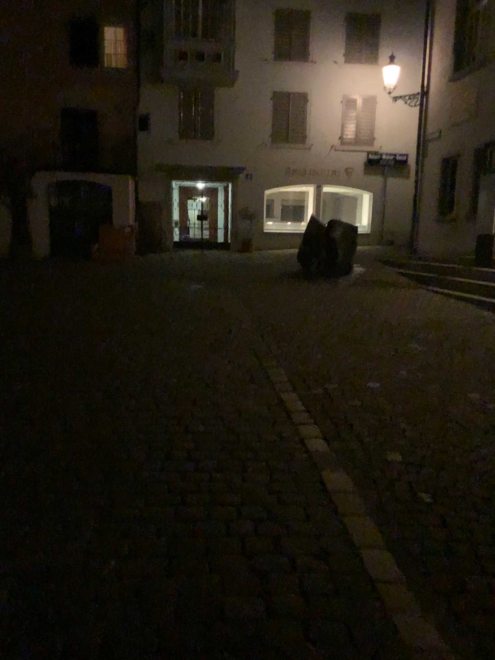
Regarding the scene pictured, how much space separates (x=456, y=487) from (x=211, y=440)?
53.0 inches

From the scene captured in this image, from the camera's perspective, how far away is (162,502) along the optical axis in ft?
8.23

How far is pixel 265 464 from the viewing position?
2941 mm

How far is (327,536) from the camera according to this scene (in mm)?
2328

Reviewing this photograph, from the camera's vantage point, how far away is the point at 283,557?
2178 mm

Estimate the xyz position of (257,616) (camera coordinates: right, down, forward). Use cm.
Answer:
(4, 99, 185)

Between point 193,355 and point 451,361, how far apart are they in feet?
7.47

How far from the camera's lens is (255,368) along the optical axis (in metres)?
4.61

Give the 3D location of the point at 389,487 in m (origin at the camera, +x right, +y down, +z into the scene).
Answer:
(0.72, 0.83, 2.76)

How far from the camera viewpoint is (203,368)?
458 cm

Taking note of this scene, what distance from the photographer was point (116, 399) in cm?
378

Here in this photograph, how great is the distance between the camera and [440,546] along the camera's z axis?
7.47 feet

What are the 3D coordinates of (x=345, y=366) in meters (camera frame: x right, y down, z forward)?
(0.84, 0.37, 4.65)

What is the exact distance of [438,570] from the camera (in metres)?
2.13
